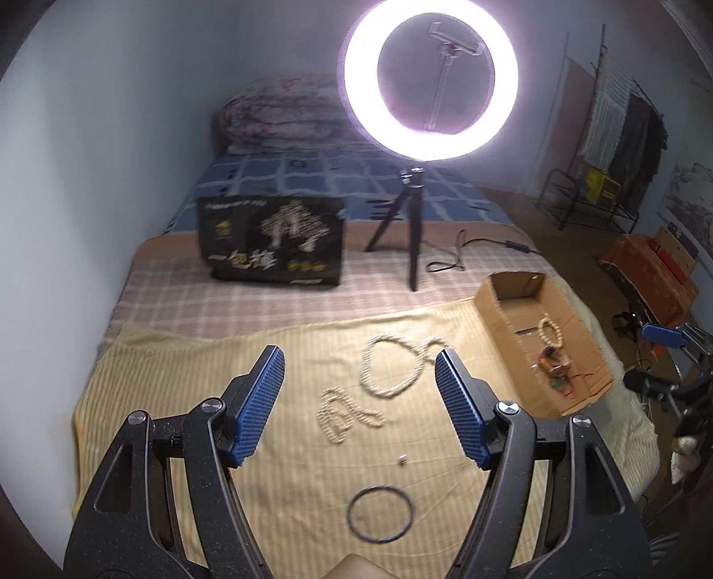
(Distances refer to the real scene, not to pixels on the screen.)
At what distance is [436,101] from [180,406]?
0.517m

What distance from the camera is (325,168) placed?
0.899 m

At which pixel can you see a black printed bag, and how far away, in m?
(272, 243), 0.402 m

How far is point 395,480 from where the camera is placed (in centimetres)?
24.2

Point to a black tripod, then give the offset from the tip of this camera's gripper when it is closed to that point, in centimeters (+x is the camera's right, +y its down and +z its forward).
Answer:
(412, 231), offset (9.1, -11.7, 31.2)

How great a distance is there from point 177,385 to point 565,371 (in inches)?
22.28

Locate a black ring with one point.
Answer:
(379,513)

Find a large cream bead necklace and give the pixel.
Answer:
(392, 364)

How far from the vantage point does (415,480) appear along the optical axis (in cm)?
24.2

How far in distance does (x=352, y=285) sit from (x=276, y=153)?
797 mm

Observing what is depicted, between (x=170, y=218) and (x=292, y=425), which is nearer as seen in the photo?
(x=292, y=425)

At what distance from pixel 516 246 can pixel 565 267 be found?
98.3cm

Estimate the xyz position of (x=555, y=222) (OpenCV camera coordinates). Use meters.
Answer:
(1.500, -0.448, 1.650)

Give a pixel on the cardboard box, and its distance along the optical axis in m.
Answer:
[490,307], 0.389 m

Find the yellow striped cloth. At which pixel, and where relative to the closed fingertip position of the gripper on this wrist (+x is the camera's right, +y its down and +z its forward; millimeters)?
[178, 378], offset (-233, 93, 159)

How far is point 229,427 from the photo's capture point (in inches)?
2.69

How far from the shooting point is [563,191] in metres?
1.524

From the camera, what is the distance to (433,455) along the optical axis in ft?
0.869

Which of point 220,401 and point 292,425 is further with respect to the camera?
point 292,425

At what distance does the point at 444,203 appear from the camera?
0.788m

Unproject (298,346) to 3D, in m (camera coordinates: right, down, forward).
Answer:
(-0.080, 0.089, 0.361)

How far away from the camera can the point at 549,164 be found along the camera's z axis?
1.771m

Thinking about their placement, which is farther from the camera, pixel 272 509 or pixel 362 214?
pixel 362 214
